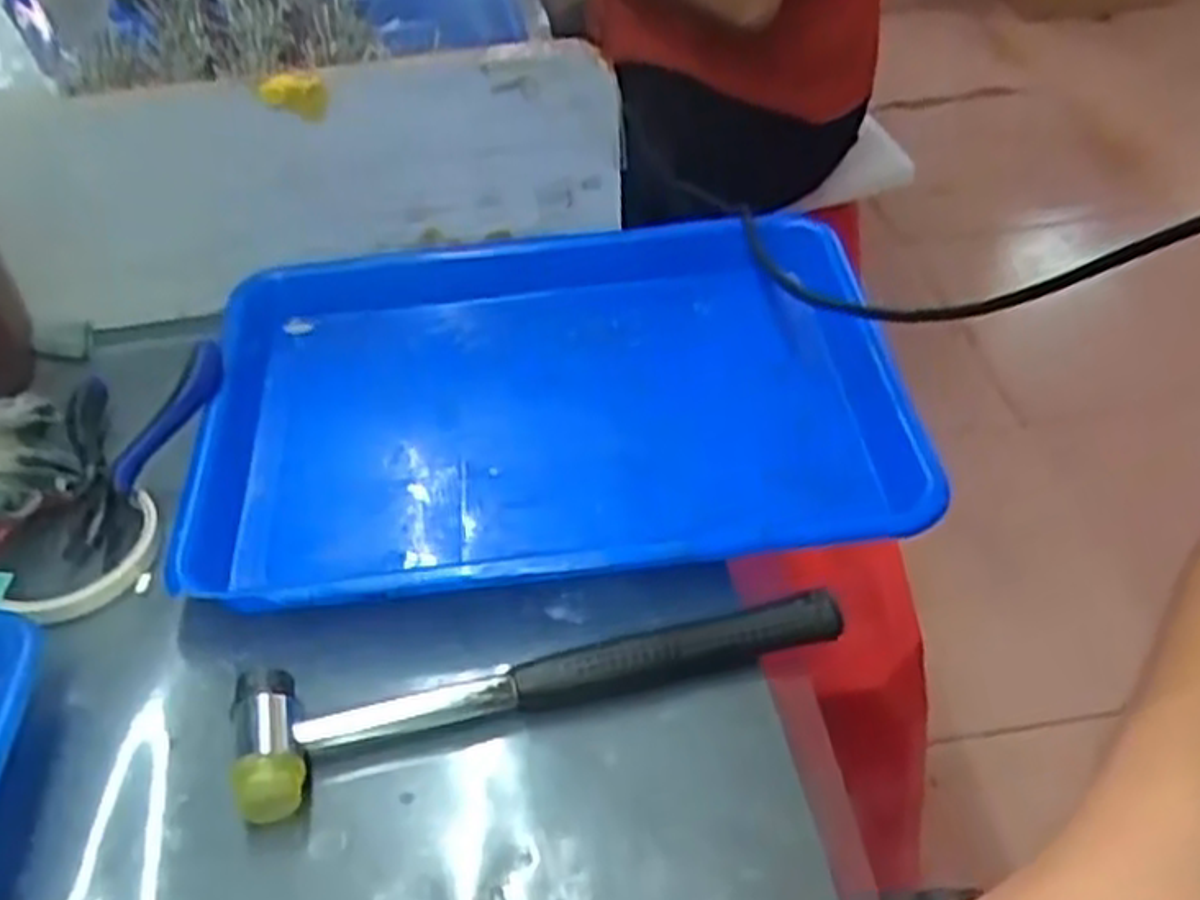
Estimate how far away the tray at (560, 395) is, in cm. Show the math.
Opposite edges: (168, 546), (941, 458)
Actual size ≈ 38.2 cm
Size in pixels = √((941 - 168)² + (546 - 458)²) = 778 px
Focal length ≈ 1130 px
Distance from the camera = focal length · actual size / size in pixels = 1130 · 38.2 / 778 = 55.5 cm
